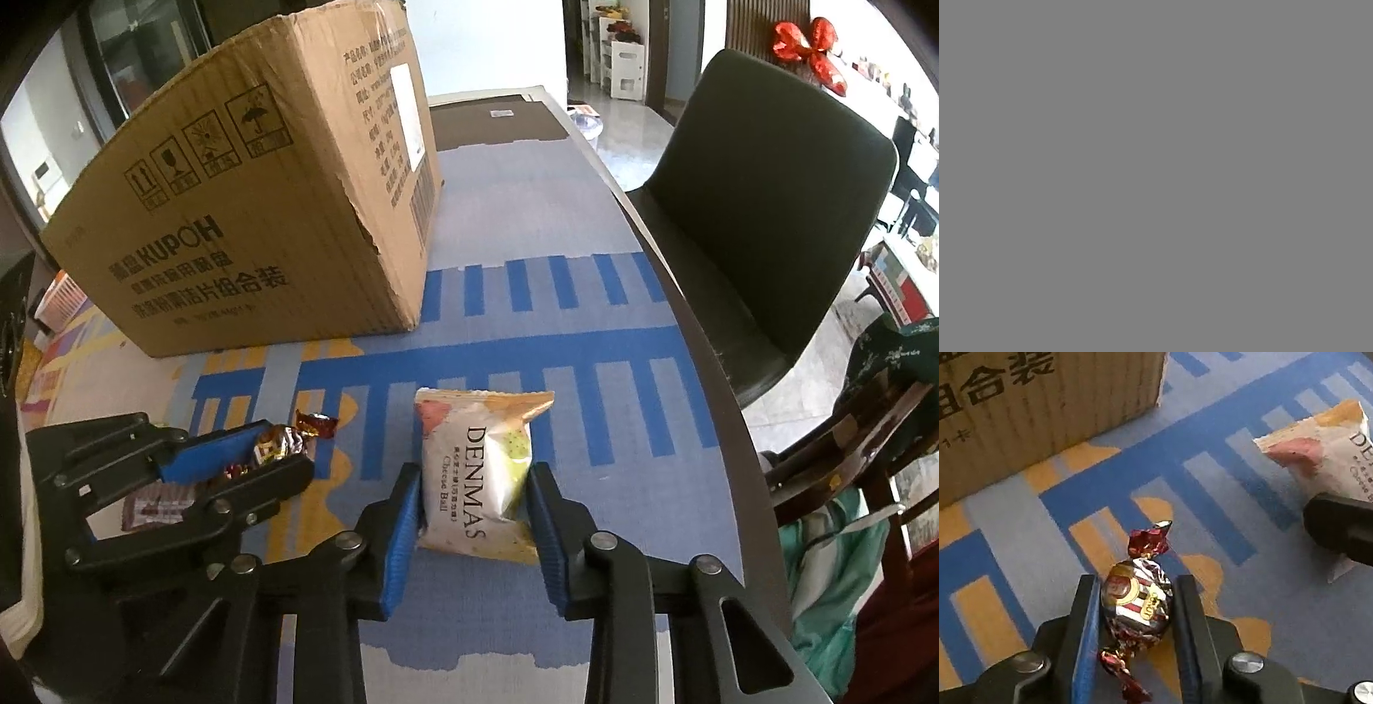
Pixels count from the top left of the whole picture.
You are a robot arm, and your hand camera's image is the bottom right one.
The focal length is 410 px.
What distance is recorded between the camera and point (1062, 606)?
129 mm

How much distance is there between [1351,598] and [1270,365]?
0.12m

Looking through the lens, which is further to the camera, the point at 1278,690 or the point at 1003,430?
the point at 1003,430

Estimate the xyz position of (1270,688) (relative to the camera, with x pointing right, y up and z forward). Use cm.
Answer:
(2.2, -3.1, 7.1)

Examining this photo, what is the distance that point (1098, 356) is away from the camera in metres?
0.12

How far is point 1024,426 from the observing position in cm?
12.6

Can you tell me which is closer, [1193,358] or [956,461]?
[956,461]

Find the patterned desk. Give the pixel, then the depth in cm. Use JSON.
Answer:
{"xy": [1207, 459], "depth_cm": 15.7}

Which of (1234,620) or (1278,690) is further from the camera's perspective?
(1234,620)

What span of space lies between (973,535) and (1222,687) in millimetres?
103

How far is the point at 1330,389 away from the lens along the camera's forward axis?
181mm

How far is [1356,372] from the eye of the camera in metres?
0.19

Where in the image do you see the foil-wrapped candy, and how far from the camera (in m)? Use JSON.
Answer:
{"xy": [1136, 608], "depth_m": 0.111}

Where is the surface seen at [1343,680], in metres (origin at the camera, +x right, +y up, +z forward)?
(0.065, -0.054, 0.123)

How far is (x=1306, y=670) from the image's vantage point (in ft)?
0.41

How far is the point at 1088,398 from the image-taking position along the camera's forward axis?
13.2 cm

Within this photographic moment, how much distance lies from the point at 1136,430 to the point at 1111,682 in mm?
97

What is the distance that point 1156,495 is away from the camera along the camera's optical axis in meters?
0.15

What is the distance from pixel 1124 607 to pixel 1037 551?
0.04 m
